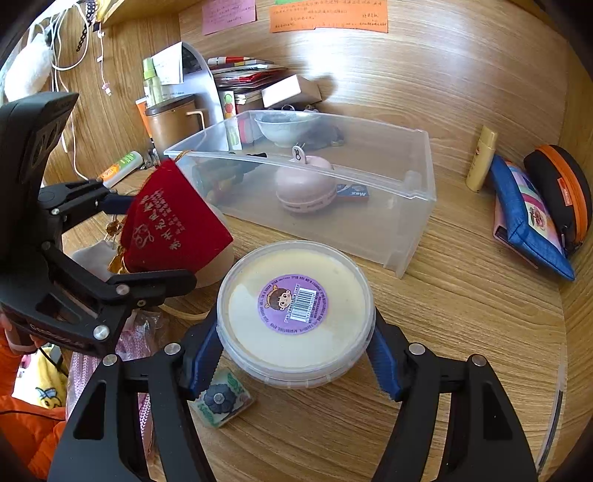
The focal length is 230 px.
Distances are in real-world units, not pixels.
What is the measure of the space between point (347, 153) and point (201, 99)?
0.266m

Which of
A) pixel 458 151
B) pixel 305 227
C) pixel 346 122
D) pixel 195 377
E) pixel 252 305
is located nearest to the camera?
pixel 195 377

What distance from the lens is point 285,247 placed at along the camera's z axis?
0.372ft

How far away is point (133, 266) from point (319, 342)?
12.1 cm

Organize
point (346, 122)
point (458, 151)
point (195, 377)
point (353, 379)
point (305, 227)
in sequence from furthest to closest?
point (458, 151) > point (346, 122) > point (305, 227) > point (353, 379) > point (195, 377)

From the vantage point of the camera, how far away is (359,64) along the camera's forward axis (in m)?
0.271

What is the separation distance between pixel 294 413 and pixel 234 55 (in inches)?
22.24

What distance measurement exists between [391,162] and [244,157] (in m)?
0.193

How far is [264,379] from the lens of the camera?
0.076 metres

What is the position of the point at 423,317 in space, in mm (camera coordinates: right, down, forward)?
(98, 53, 147)

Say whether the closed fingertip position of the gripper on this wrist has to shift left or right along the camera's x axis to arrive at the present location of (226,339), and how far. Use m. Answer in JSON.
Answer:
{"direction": "left", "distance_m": 0.027}

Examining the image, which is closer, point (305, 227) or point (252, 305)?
point (252, 305)

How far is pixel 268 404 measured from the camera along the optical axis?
0.114 m

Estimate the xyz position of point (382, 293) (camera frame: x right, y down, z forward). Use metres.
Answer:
(0.069, 0.035, 0.166)

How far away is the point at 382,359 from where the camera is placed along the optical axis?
0.076 m

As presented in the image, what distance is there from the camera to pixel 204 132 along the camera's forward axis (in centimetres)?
24.8

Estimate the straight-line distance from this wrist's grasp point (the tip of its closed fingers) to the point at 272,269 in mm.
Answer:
36

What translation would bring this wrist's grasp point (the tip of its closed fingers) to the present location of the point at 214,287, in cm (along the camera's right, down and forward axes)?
(-6.5, -0.4, 4.7)

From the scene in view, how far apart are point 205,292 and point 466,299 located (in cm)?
21.9

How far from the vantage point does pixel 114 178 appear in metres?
0.330

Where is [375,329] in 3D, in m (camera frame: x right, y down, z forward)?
(0.034, 0.034, 0.087)

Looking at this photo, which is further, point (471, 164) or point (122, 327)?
point (471, 164)

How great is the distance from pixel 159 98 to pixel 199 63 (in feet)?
0.416

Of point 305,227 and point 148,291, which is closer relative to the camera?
point 148,291

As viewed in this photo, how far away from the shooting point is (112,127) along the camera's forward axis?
12.70 inches

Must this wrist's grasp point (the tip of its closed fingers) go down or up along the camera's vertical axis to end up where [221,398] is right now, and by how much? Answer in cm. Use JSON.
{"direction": "down", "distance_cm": 4.9}

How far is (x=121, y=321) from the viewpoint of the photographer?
0.083m
